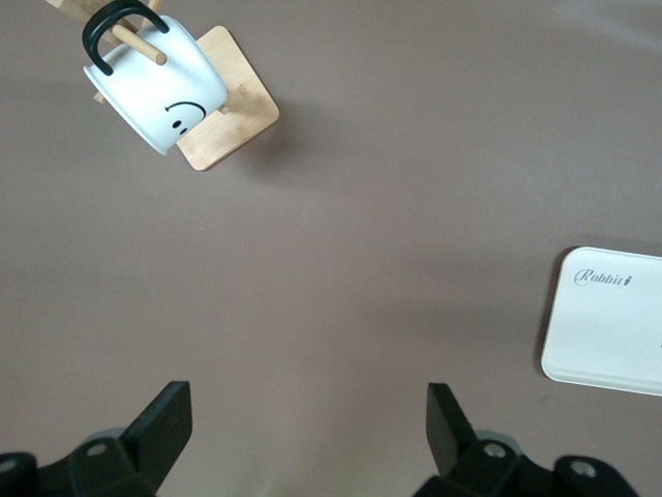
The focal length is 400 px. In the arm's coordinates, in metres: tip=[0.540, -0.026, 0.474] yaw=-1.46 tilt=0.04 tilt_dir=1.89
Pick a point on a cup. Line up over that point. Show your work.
Cup: pixel (163, 100)
Where the gripper would land: (339, 263)
Error right in the image: about -0.135 m
Error up in the image: about 0.176 m
Image right, in the arm's axes = (cos(yaw), sin(yaw)) = (cos(-1.46), sin(-1.46)) = (0.111, -0.994)
Image up, in the arm's axes = (-sin(yaw), cos(yaw)) = (0.994, 0.111)
Move = error right * image right + error up * image up = -0.135 * (0.111, -0.994) + 0.176 * (0.994, 0.111) = (0.160, 0.154) m
Target = tip + move = (0.540, -0.026) + (0.160, 0.154) = (0.700, 0.128) m
Distance to move = sqrt(0.160^2 + 0.154^2) = 0.222 m
Lined up before the move (within 0.02 m)? 0.222 >= 0.02, so no
